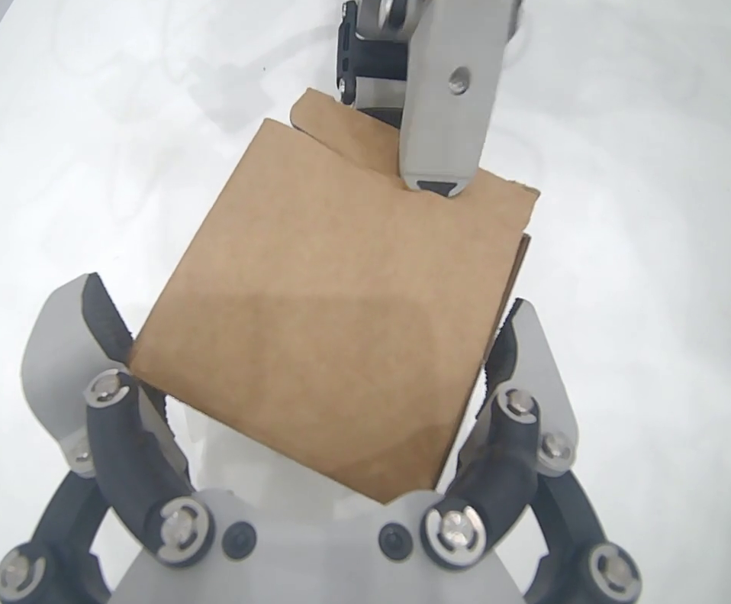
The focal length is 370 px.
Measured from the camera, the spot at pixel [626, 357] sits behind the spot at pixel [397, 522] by 12 centimetres.
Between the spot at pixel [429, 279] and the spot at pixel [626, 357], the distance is 14 centimetres.
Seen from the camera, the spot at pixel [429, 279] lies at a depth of 10 centimetres.
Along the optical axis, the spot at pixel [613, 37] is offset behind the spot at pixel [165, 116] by 5 centimetres.
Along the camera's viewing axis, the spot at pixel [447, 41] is 8 centimetres out.
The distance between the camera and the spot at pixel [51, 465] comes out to 14 centimetres.
